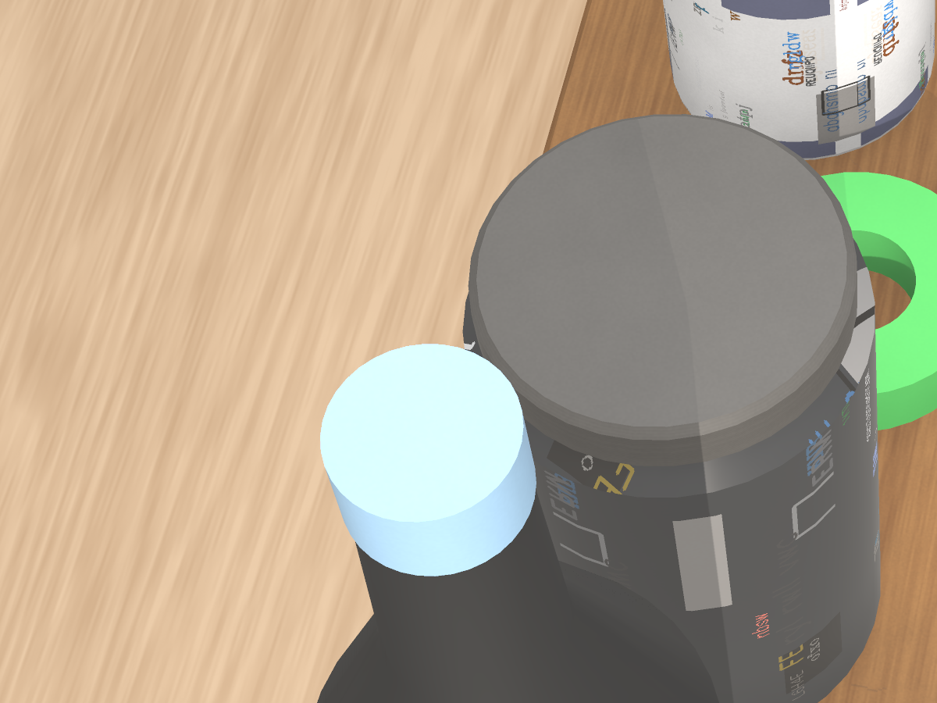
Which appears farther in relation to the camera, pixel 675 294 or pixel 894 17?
pixel 894 17

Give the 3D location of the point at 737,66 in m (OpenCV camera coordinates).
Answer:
(0.072, -0.076, 0.771)

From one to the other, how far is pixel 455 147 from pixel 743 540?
1.169 m

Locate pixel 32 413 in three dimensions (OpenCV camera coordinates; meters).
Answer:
(-0.259, 0.037, 1.719)

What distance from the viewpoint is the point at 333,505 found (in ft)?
5.444

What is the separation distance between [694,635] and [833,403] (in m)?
0.078

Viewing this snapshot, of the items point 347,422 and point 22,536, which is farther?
point 22,536

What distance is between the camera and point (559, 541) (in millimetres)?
642

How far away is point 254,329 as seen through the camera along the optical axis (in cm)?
173.0

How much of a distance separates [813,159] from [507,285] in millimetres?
208

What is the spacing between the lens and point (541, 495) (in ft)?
2.058

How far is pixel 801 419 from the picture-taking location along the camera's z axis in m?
0.606

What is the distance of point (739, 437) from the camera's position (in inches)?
23.46

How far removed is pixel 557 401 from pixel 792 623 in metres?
0.104

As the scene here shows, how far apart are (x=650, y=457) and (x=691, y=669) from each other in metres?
0.090

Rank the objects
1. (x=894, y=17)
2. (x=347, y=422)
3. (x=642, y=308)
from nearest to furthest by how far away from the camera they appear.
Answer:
(x=347, y=422)
(x=642, y=308)
(x=894, y=17)

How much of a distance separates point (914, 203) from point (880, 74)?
0.036 metres

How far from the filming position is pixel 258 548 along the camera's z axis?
165.1cm

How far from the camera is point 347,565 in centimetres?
163.8

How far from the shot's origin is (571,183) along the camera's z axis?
62.6 cm

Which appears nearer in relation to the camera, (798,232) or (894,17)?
(798,232)

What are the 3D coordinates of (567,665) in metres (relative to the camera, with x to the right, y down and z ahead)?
(0.016, 0.051, 0.472)

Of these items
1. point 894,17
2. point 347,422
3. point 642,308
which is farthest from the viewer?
point 894,17
